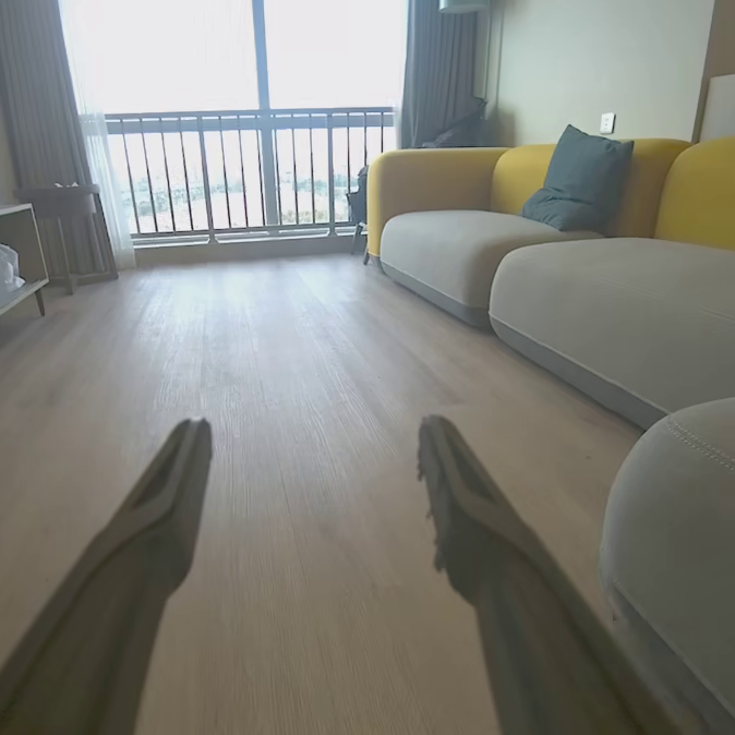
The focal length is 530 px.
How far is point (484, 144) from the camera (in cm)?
309.0
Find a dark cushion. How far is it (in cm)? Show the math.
Position in the image: (574, 203)
Edge pixels: (561, 230), (597, 136)
Apparent span = √((597 − 561)² + (230 − 136)²) = 101 px
Real span ≈ 35.5 cm
Depth = focal length × real span / apparent span = 530 × 35.5 / 101 = 186.3 cm
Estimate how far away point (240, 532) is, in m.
0.936
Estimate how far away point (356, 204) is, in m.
3.153
